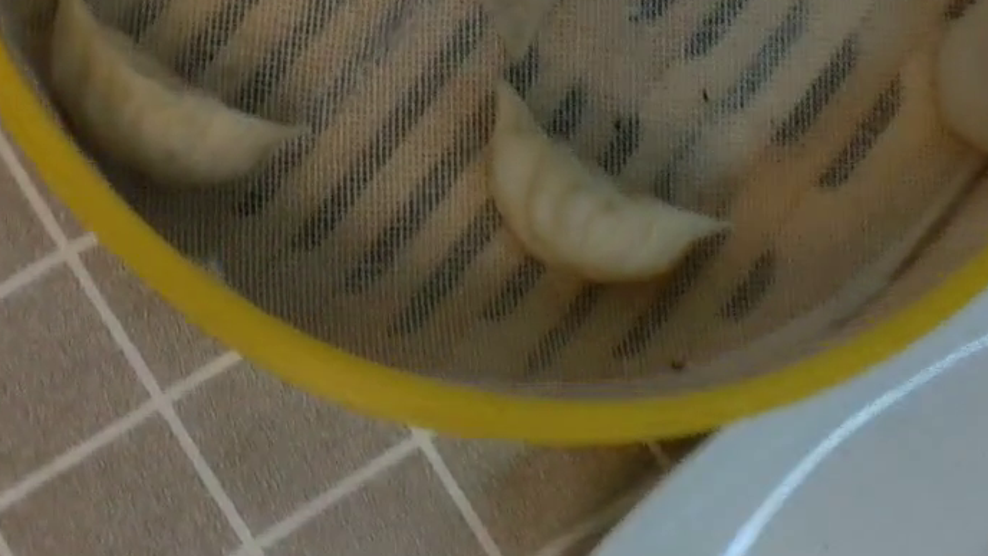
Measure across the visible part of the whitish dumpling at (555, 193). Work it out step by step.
Actual size ≈ 4.7 cm
Edges: (490, 152), (671, 266)
Apparent size = sqrt((671 - 490)^2 + (266 - 152)^2) = 214 px
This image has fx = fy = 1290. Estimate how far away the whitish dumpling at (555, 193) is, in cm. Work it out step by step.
Depth = focal length * actual size / apparent size = 1290 * 4.7 / 214 = 28.3 cm
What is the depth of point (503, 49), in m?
0.29
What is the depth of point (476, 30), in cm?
28.6
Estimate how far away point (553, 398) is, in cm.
24.5
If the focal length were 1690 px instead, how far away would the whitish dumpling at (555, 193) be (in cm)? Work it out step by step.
Depth = focal length * actual size / apparent size = 1690 * 4.7 / 214 = 37.1 cm
